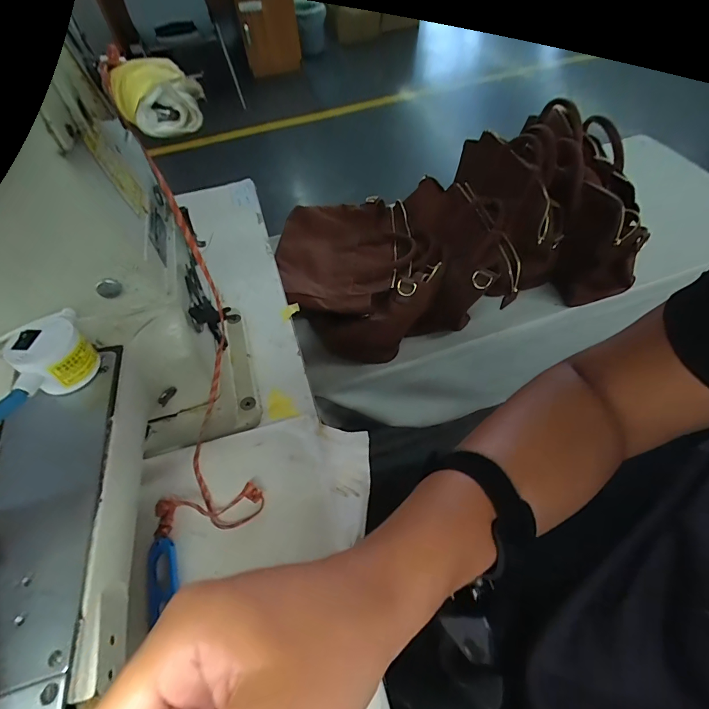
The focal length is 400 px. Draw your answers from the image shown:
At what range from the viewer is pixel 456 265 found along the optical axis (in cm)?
63.7

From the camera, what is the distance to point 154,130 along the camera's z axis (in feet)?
0.673

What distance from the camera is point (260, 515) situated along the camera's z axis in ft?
1.049

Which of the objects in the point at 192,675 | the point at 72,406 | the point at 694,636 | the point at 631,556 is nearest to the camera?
the point at 192,675

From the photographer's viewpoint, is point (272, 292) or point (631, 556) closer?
point (631, 556)

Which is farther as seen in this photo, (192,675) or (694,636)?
(694,636)

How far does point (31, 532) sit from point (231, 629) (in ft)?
0.388

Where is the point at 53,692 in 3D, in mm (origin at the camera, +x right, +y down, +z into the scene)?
(-116, 130, 153)

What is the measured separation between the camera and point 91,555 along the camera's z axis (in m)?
0.187

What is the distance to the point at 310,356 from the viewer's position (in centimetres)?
73.8

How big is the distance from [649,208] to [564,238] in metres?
0.166

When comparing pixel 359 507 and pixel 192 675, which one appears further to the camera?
pixel 359 507

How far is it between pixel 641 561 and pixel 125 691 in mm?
415

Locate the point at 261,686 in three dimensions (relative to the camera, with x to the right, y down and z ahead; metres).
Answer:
(-0.031, 0.110, 0.132)

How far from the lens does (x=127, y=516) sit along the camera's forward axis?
0.706 ft

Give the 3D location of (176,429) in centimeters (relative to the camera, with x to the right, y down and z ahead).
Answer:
(-15.9, 6.7, 35.5)

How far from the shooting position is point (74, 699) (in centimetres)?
15.7

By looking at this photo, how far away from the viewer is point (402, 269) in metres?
0.715

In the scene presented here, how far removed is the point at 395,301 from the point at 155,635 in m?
0.529

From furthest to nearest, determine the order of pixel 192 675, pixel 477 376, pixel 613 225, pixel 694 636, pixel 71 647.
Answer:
pixel 477 376, pixel 613 225, pixel 694 636, pixel 71 647, pixel 192 675

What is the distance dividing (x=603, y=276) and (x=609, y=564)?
463 millimetres

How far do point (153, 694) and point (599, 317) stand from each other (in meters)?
0.859

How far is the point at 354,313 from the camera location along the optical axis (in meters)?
0.637
